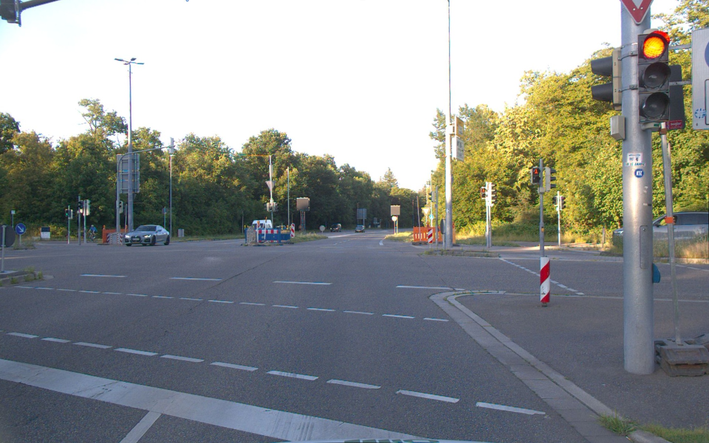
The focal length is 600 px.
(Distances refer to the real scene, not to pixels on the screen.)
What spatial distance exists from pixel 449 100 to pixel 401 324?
88.7 ft

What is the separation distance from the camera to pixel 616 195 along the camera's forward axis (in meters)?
41.3

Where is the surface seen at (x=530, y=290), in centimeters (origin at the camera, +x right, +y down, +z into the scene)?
(351, 143, 1234)

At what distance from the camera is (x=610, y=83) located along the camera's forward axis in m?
6.27

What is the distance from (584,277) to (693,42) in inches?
382

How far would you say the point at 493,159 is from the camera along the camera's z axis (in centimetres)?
6312

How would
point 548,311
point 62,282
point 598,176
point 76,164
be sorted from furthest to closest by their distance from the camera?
point 76,164
point 598,176
point 62,282
point 548,311

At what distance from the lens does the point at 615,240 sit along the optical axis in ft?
72.8

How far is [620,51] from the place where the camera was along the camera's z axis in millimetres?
6243

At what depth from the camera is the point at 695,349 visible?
228 inches

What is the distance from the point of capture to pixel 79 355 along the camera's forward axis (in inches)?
262

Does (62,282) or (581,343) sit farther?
(62,282)

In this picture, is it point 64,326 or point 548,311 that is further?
point 548,311

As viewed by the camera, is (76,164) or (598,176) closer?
(598,176)

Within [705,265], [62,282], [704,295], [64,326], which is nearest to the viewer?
[64,326]

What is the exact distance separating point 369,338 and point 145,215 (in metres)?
72.6

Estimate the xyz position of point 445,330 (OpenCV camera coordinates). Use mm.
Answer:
(1167, 1470, 8148)

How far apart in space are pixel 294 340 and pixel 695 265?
13.6 m

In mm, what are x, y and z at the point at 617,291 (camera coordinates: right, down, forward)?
(5150, 1402, 11955)

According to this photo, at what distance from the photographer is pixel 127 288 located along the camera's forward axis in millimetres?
13190

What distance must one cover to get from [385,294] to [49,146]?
69631mm

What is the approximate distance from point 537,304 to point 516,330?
7.94 feet

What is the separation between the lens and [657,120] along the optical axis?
18.5ft
